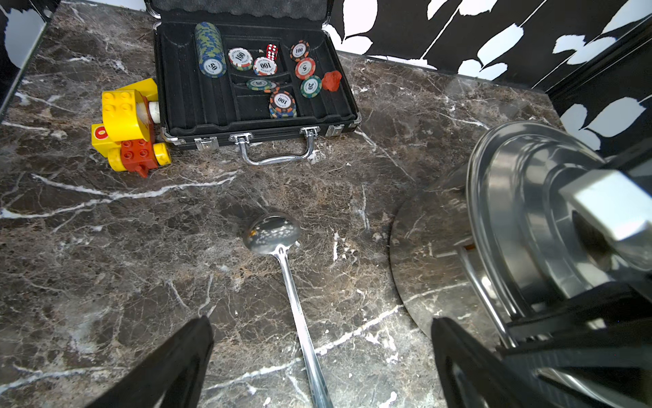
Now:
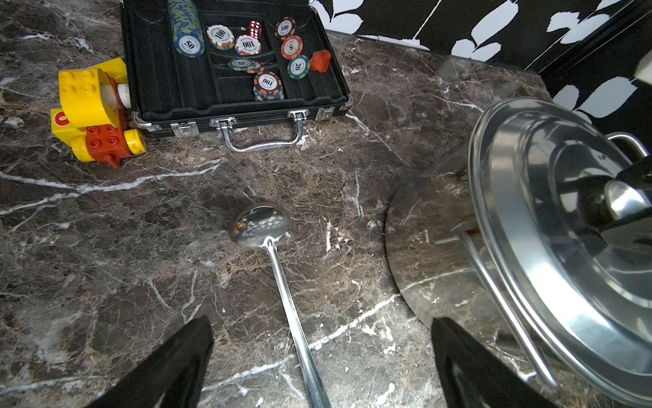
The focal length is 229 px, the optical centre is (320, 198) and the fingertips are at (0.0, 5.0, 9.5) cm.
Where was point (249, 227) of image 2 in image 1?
[261, 235]
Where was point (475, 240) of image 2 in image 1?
[473, 255]
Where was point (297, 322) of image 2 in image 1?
[305, 327]
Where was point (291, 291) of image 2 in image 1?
[299, 297]
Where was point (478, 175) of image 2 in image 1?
[475, 194]
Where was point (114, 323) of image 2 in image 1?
[138, 319]
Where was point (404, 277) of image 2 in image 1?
[408, 289]
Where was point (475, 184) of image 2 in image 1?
[472, 202]
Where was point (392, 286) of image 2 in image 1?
[395, 296]
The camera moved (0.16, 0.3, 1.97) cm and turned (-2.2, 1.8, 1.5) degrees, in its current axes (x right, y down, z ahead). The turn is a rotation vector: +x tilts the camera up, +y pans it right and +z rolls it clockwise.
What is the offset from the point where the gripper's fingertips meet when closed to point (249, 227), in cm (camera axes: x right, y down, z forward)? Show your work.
Same point in image 1: (261, 235)
Lens distortion: small
Without the rotation = (261, 235) rotated by (2.2, -1.8, -1.5) degrees = (254, 228)
Disparity in x = 254 - 249 = 5 px, too small to triangulate
Depth by eye ≈ 25.1 cm
Right of the camera ≈ -7.8 cm
Down from the camera ≈ 3.0 cm
From the fingertips = (right, down, depth) - fingertips = (-7.8, 3.0, 25.1) - (0.0, 5.0, 9.5) = (-7.8, -2.0, 15.6) cm
Would the fingertips close on that exact spot? no
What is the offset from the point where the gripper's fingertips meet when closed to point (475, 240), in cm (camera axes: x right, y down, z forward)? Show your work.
Same point in image 1: (473, 255)
Lens distortion: small, but non-square pixels can throw off triangulation
Depth by eye ≈ 18.4 cm
Right of the camera ≈ 12.5 cm
Down from the camera ≈ 3.2 cm
From the fingertips = (right, down, depth) - fingertips = (12.5, 3.2, 18.4) - (0.0, 5.0, 9.5) = (12.5, -1.8, 8.9) cm
Would the fingertips close on that exact spot? no
